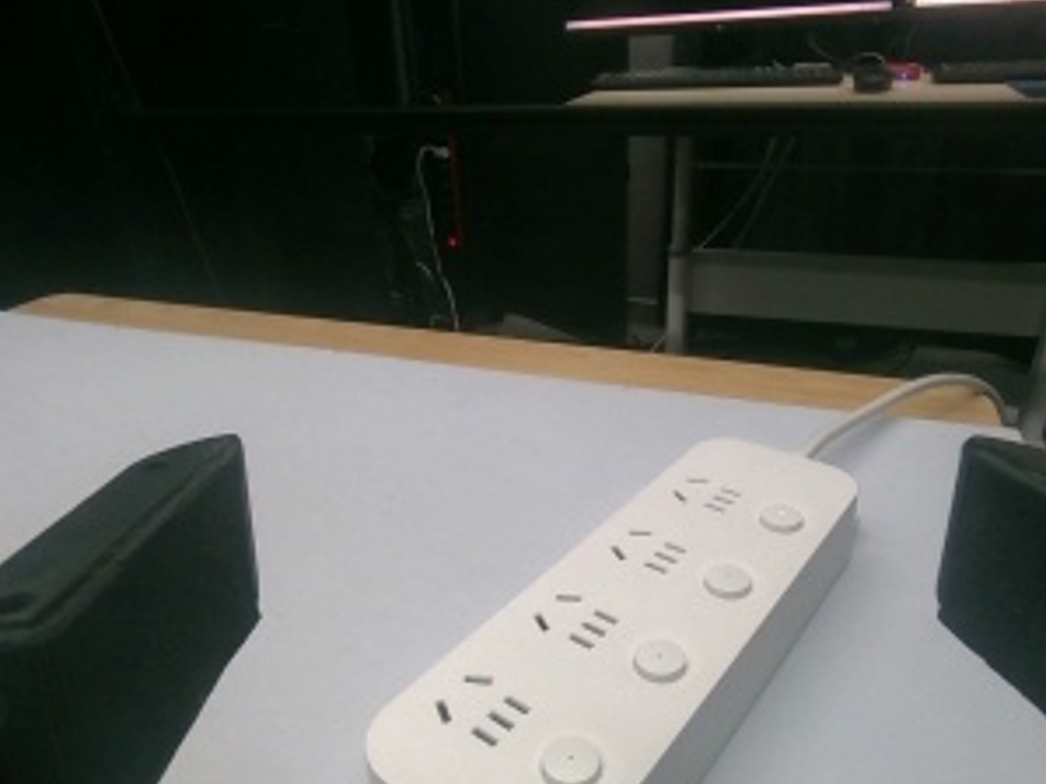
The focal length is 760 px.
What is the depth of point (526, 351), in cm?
55.2
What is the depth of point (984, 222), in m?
1.844
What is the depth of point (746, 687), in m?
0.227
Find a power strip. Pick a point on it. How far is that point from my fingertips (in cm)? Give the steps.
Where the fingertips would meet: pixel (569, 460), depth ≈ 11.2 cm
Power strip: pixel (627, 642), depth ≈ 21.9 cm
Ahead = object depth - fingertip depth = 21.9 - 11.2 = 10.7 cm
Right of the fingertips ≈ 2.5 cm
Down from the fingertips ≈ 5.9 cm
Total distance = √(ahead² + right² + down²) = √(10.7² + 2.5² + 5.9²) = 12.5 cm
